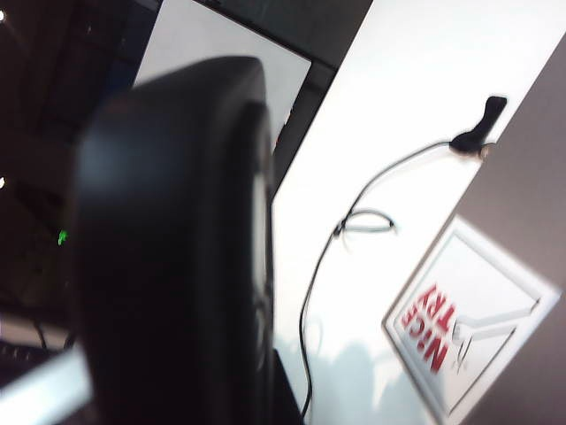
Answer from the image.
Input: does the gripper need to shift left to line up with the black plug located at x=466, y=143
Output: no
Input: How far does the hand need to go straight ahead to be even with the black plug located at x=466, y=143 in millimetres? Just the number.
Output: 220
